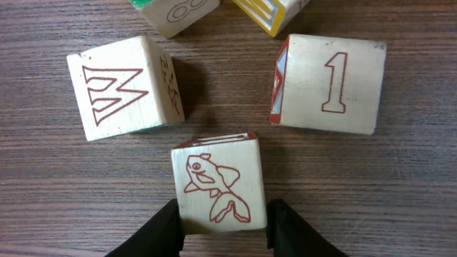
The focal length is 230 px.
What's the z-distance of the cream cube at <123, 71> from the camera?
7.6 centimeters
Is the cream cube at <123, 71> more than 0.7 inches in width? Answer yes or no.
Yes
